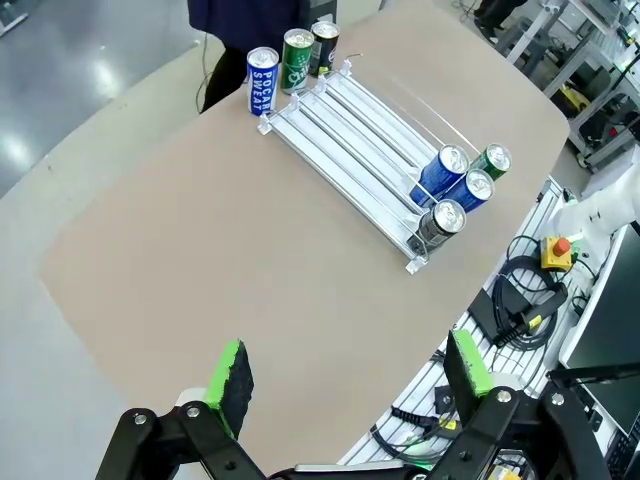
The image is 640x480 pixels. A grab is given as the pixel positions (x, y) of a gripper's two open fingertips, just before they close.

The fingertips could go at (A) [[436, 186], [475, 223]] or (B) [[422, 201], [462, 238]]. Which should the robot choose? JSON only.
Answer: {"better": "B", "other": "misses"}

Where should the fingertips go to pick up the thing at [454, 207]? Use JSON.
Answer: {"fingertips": [[417, 206], [456, 246]]}

